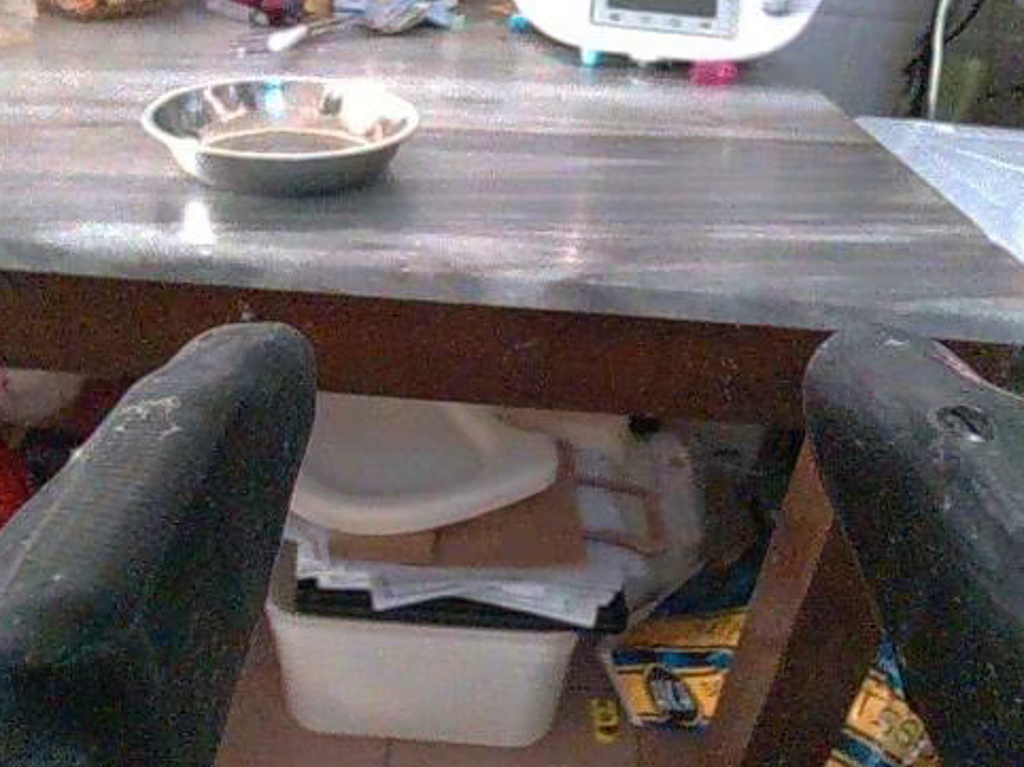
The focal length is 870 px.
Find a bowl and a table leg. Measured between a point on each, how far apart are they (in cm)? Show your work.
Bowl: at (272, 137), depth ~ 49.2 cm
Table leg: at (810, 636), depth ~ 52.6 cm
Difference across the image ~ 43.5 cm
Depth difference = 52.6 - 49.2 = 3.4 cm
Total distance = sqrt(difference across the image**2 + depth difference**2) = sqrt(43.5**2 + 3.4**2) = 43.6 cm
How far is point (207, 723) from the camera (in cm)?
7.0
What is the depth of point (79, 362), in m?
0.418
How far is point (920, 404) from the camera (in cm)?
7.9
